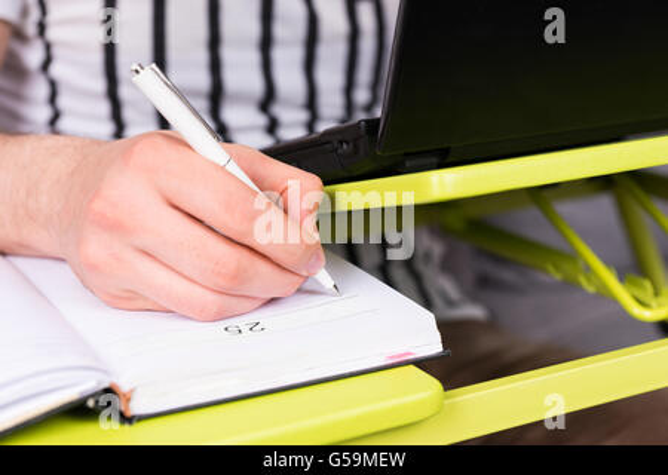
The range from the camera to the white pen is 49.8 cm.
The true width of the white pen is 1.0 cm.
